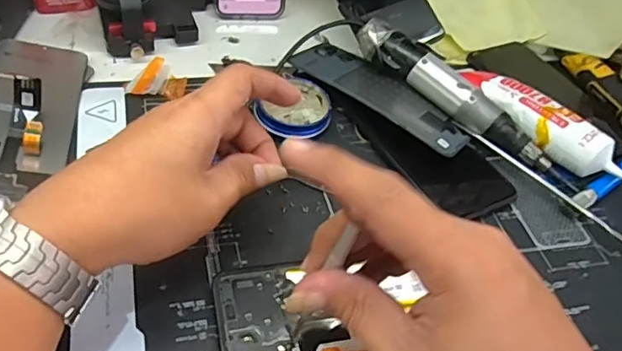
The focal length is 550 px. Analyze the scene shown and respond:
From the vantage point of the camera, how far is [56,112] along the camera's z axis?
0.423 m

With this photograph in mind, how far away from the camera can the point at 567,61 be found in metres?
0.579

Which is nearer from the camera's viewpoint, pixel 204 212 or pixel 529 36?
pixel 204 212

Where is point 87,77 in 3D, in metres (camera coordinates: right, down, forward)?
(-0.200, -0.088, 0.462)

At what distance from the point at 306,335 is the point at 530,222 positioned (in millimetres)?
209

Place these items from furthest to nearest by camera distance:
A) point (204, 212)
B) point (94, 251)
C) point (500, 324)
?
1. point (204, 212)
2. point (94, 251)
3. point (500, 324)

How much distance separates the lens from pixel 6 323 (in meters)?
0.229

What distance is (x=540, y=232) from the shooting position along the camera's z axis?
43.8cm

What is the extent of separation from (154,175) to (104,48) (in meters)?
0.267

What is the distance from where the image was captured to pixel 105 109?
436mm

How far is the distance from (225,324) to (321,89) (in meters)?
0.227

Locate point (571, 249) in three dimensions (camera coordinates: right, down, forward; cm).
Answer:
(18.9, 5.3, 43.1)

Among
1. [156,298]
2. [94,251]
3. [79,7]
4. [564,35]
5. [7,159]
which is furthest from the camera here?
[564,35]

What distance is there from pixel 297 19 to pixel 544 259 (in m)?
0.329

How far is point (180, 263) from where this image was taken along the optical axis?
36.0cm

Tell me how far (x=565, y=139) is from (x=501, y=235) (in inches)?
9.92

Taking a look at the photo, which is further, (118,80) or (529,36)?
(529,36)

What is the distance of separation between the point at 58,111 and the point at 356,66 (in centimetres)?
26.8

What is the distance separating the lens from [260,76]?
1.093ft

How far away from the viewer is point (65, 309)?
25.3 cm

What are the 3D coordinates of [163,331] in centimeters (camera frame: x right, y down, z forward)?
(-9.0, 9.4, 33.0)

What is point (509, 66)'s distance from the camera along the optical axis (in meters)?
0.587

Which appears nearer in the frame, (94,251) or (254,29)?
(94,251)
